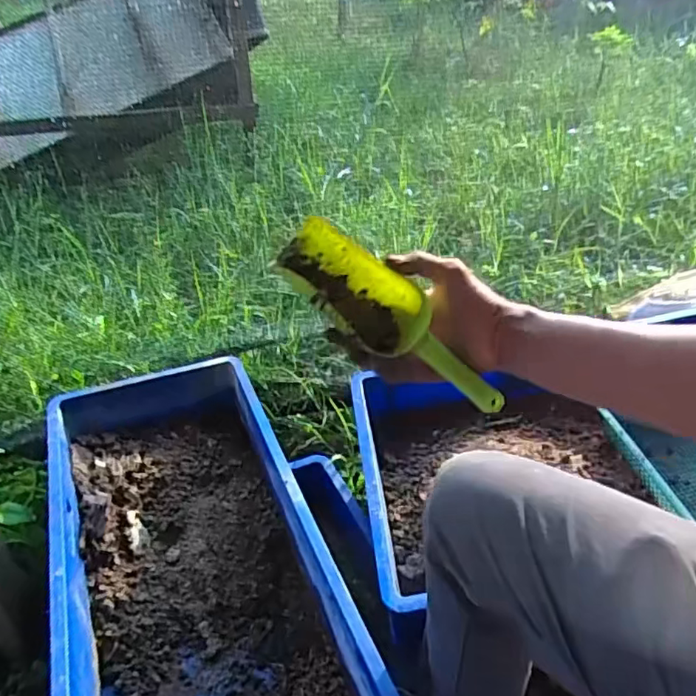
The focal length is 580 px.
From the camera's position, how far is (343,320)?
0.473 meters

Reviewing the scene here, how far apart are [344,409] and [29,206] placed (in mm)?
1570

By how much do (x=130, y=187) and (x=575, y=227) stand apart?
1760mm

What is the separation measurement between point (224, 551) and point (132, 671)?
194 mm

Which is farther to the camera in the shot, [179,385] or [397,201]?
[397,201]

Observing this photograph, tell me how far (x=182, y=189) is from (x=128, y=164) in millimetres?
289

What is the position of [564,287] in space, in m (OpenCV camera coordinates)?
(0.586, -0.163, 1.581)

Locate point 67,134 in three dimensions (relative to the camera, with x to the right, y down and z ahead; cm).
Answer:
(-110.8, -84.2, 230.4)

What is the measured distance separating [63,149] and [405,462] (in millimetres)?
2029

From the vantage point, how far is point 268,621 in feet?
2.764

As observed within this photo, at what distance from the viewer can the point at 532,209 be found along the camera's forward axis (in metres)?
1.968

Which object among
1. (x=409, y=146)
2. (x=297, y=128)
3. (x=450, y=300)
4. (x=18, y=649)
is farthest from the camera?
(x=409, y=146)

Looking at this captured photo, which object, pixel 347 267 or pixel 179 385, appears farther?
pixel 179 385

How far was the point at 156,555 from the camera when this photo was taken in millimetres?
884

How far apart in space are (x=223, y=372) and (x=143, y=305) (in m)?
0.343

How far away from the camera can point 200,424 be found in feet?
3.551

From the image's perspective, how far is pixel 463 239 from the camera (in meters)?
1.671

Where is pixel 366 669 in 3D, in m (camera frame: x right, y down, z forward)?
(0.020, 0.350, 0.635)

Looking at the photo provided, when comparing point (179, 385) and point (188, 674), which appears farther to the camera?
point (179, 385)

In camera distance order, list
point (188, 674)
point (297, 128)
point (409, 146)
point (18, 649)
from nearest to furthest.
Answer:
point (188, 674), point (18, 649), point (297, 128), point (409, 146)

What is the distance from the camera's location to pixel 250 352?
121.3cm

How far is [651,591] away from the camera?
39.3 cm

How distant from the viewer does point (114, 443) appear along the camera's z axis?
3.371ft
